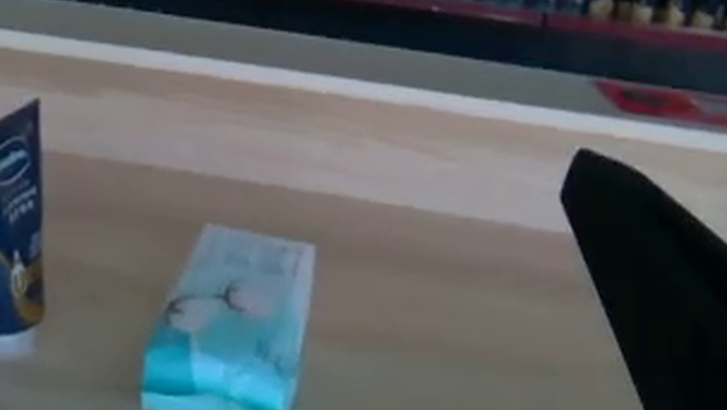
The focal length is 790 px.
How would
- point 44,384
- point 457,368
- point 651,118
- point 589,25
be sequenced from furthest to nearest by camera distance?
point 589,25 > point 651,118 > point 457,368 > point 44,384

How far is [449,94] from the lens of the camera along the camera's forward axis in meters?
0.766

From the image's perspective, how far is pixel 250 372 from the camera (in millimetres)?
515

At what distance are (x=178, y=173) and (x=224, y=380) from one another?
385 millimetres

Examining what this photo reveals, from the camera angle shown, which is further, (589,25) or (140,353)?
(589,25)

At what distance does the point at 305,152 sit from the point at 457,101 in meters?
0.182

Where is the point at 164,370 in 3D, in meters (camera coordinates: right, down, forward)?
(-0.132, 0.111, 0.506)

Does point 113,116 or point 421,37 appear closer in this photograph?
point 113,116

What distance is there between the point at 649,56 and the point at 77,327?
2321 mm

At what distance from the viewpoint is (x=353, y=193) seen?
887 mm

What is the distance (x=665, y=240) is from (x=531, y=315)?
64.4 cm

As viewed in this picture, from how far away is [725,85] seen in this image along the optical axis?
261.4 centimetres

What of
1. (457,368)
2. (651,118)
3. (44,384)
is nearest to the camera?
(44,384)

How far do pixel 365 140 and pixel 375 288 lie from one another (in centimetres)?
19.7

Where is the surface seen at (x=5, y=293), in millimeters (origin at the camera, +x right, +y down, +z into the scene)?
(-249, 63, 512)

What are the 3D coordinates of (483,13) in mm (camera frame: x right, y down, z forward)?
(325, -539, 2307)

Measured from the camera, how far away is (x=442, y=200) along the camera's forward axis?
887 millimetres

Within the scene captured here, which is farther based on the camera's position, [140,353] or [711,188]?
[711,188]

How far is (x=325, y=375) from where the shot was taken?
58.8 centimetres

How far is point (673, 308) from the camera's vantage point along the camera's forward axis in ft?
0.341

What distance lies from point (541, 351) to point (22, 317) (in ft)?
1.379

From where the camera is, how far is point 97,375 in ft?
1.733

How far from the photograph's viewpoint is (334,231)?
79.8 centimetres
